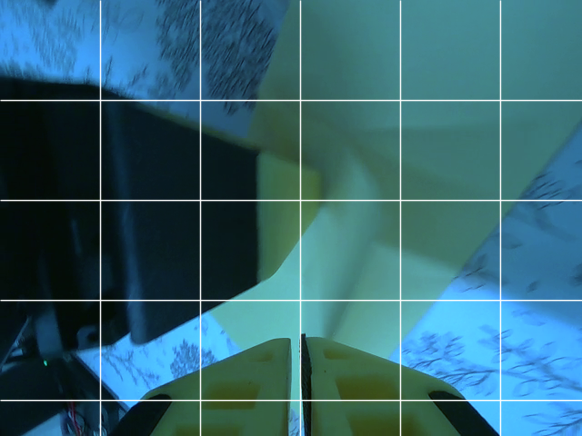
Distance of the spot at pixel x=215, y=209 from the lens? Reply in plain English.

Roughly 8.5 centimetres from the viewpoint.

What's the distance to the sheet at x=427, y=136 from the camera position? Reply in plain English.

Roughly 10.6 centimetres.

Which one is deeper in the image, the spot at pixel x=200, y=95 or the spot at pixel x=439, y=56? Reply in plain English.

The farther one is the spot at pixel x=200, y=95.

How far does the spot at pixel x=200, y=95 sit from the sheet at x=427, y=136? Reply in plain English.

approx 10.2 centimetres

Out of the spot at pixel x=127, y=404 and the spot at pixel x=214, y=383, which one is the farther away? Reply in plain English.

Probably the spot at pixel x=127, y=404.

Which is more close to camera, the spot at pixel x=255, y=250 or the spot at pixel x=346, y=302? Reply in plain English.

That would be the spot at pixel x=255, y=250.

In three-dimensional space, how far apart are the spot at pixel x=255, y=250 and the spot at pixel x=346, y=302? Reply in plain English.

Looks like 6.0 centimetres.

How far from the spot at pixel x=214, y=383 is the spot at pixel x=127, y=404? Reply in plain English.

They're about 29.2 centimetres apart.

